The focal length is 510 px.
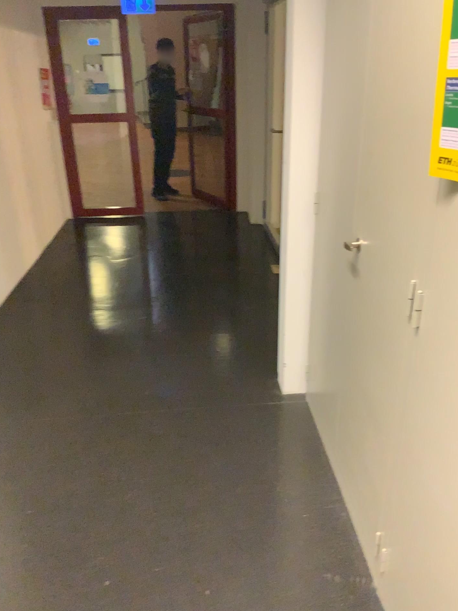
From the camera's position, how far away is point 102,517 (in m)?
1.84

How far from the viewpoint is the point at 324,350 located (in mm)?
1944

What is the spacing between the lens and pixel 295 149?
207 cm

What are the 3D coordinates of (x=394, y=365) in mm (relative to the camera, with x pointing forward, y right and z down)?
(1308, 421, 151)

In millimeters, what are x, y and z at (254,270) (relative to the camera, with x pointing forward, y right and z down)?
(4165, 208, -283)

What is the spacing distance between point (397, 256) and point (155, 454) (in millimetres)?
1341

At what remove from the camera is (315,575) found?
5.31ft

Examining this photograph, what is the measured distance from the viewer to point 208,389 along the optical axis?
8.46 ft

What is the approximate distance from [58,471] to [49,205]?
137 inches

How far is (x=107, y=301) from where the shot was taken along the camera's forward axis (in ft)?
11.9

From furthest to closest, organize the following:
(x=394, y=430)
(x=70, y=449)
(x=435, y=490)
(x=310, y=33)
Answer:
(x=70, y=449), (x=310, y=33), (x=394, y=430), (x=435, y=490)

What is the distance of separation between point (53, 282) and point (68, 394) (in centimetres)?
166

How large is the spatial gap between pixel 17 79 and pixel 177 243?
1.87m

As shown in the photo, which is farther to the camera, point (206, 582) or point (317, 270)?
point (317, 270)

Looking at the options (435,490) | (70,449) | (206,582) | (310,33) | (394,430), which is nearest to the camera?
(435,490)

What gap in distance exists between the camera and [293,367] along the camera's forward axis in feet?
8.07

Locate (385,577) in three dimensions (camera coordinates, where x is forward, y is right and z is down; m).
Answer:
(1.50, 0.45, 0.79)

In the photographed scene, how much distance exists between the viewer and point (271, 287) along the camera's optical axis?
3.84m

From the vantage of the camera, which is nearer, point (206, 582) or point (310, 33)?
point (206, 582)

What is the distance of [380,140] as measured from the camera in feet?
4.47

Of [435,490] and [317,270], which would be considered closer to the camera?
[435,490]

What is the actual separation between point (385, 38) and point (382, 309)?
70 cm

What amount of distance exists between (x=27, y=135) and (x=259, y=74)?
6.97ft
